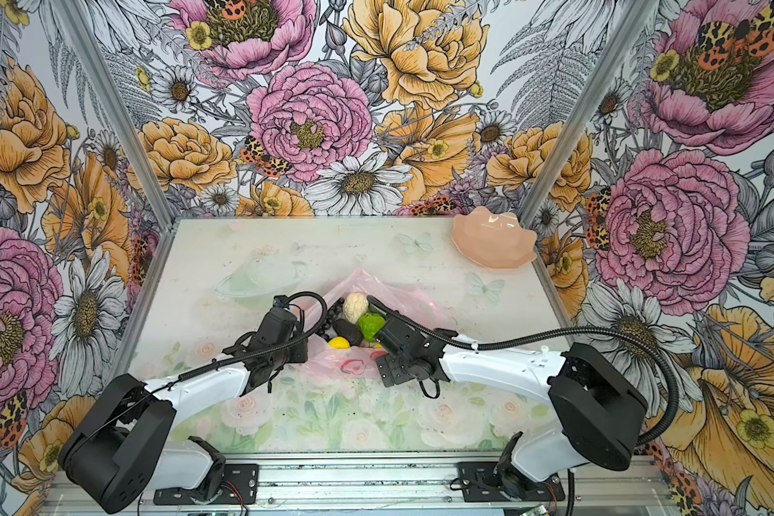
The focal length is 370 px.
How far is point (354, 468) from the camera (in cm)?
78.9
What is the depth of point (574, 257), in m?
1.039
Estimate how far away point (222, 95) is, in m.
0.956
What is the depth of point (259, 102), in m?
0.972
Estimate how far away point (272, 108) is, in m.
0.986
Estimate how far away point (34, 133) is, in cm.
71.2
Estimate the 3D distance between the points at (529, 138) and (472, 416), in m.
0.760
